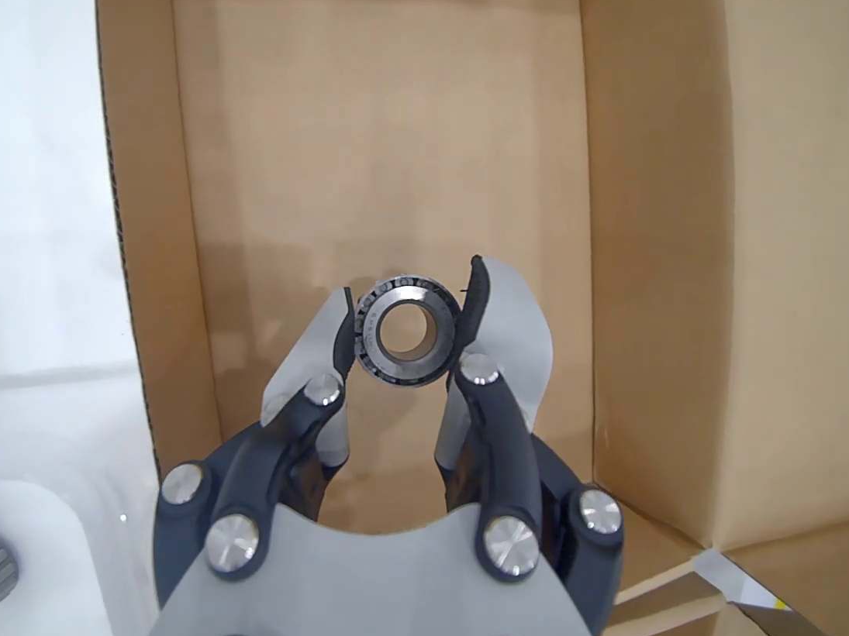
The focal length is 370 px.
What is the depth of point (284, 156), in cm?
16.2
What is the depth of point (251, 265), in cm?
16.5
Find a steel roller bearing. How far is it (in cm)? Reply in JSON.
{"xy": [426, 362], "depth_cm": 11.9}
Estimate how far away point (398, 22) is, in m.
0.164
